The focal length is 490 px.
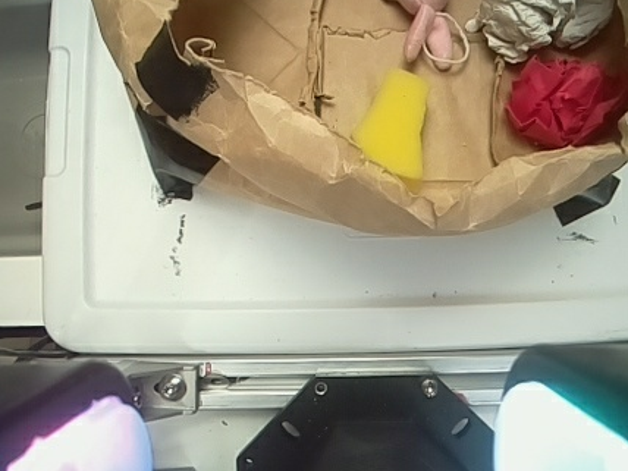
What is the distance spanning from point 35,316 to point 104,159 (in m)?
0.11

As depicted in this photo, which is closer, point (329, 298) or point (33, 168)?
point (329, 298)

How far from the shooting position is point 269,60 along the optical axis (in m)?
0.29

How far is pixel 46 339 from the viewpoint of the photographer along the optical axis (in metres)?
0.29

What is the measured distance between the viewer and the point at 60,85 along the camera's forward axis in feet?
0.96

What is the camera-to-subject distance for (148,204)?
0.946 ft

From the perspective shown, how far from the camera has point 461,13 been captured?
11.14 inches

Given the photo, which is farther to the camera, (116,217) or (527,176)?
(116,217)

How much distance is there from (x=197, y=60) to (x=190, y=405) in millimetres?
197

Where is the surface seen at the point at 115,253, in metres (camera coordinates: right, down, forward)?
(-0.119, 0.011, 0.287)

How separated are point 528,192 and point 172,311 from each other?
0.675ft

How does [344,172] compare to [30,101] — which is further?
[30,101]

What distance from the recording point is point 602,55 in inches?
10.68

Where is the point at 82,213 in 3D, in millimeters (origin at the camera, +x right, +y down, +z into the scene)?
(-140, -13, 289)

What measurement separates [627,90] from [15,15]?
0.39m

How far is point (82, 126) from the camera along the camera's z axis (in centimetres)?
29.1

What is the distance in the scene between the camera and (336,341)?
281mm

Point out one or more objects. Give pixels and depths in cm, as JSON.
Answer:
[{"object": "brown paper nest", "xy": [283, 141], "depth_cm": 16.6}]
